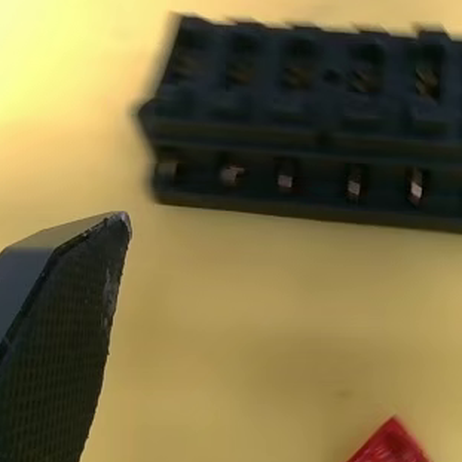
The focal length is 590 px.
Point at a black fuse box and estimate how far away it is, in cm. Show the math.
Position in the image: (367, 127)
Endpoints: (332, 219), (350, 31)
Span in pixels = √((350 - 332)² + (219 - 31)²) = 189 px
True span ≈ 5.0 cm
Depth = focal length · true span / span in pixels = 590 · 5.0 / 189 = 15.6 cm
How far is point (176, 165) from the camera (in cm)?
16.3
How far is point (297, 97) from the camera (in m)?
0.149
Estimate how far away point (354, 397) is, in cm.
13.9
